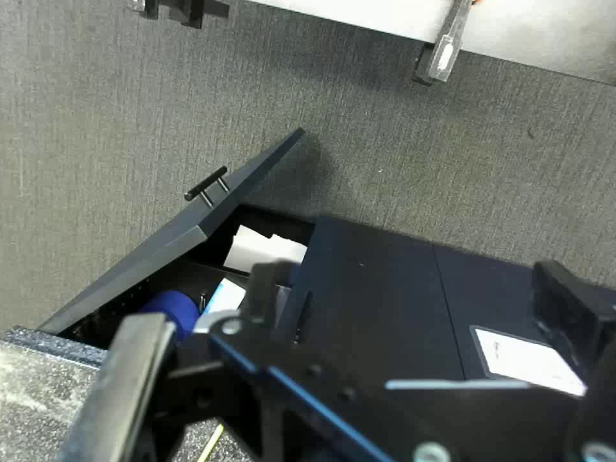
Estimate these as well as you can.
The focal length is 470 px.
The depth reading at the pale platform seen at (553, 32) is 45.7 cm.
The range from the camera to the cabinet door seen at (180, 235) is 55.3 cm.
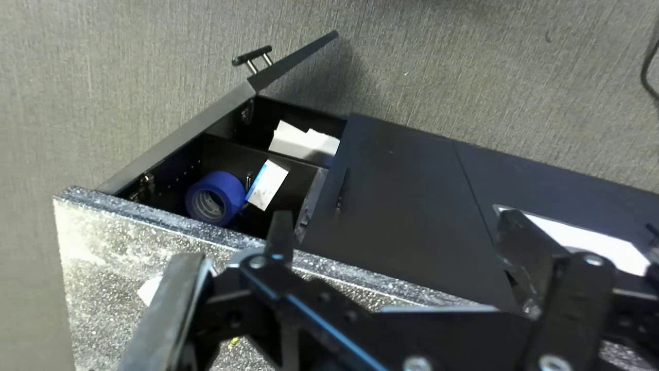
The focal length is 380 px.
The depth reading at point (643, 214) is 95.8 cm.
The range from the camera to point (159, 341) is 8.2 cm.
